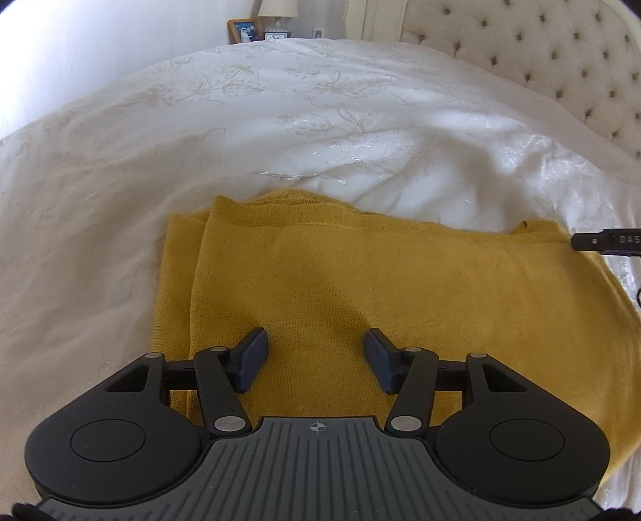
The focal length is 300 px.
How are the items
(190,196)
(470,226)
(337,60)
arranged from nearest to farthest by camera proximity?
(190,196), (470,226), (337,60)

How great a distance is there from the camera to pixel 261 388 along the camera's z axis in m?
0.119

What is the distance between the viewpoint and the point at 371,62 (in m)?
0.592

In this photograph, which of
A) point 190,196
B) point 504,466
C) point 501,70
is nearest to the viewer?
point 504,466

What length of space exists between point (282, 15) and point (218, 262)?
61.26 inches

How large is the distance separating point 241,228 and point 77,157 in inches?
8.72

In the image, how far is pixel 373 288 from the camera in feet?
0.553

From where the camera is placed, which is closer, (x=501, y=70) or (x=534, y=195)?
(x=534, y=195)

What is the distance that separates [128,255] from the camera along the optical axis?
0.160 m

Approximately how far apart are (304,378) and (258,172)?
16.8 centimetres

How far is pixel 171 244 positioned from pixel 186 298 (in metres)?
0.039

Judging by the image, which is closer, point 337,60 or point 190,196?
point 190,196

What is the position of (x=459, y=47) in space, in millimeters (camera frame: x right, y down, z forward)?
(583, -894, 875)

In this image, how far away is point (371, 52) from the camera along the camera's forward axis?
2.298ft

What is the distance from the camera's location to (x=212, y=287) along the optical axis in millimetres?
148

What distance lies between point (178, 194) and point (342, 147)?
0.160 meters

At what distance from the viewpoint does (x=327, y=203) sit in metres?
0.208

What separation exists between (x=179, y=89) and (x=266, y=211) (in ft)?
0.997

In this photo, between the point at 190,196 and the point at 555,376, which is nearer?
the point at 555,376

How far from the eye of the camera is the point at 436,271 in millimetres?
185

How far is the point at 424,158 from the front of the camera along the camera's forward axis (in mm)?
288

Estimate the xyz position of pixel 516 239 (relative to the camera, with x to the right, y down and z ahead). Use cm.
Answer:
(18.3, -2.5, 23.2)

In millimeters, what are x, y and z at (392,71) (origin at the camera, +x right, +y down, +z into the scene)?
(172, -440, 559)
